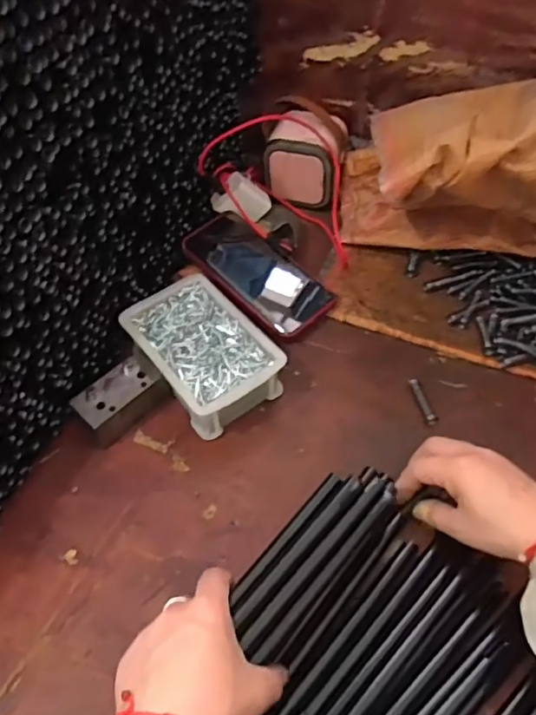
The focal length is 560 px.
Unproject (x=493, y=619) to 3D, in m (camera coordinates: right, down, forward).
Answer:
(0.163, 0.188, 0.403)

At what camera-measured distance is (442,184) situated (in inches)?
18.01

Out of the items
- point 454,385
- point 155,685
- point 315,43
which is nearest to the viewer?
point 155,685

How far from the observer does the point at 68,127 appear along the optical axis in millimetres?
439

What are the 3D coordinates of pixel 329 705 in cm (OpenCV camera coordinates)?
(4.0, 22.8, 36.7)

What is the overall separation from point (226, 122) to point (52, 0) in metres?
0.267

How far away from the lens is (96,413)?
48.3cm

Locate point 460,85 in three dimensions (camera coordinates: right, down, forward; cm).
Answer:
(20.0, -28.2, 58.2)

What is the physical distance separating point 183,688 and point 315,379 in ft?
1.002

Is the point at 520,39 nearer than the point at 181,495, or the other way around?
the point at 181,495

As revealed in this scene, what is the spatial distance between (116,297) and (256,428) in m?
0.186

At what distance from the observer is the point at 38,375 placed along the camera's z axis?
0.467 m

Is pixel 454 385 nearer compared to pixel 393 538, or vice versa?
pixel 393 538

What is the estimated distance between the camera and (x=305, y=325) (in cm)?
57.2

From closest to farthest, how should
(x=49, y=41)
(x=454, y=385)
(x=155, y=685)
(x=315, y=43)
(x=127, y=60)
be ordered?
1. (x=155, y=685)
2. (x=49, y=41)
3. (x=127, y=60)
4. (x=454, y=385)
5. (x=315, y=43)

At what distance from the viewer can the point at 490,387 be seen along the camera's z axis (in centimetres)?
52.8

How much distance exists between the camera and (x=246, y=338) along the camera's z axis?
51.3cm

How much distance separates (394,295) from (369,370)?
0.343 ft

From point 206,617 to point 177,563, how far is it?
0.111 metres

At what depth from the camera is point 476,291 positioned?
23.17 inches

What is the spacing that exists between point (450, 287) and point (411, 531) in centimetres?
27.6

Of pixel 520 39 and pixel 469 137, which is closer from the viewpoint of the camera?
pixel 469 137

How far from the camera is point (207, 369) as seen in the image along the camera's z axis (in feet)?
1.626
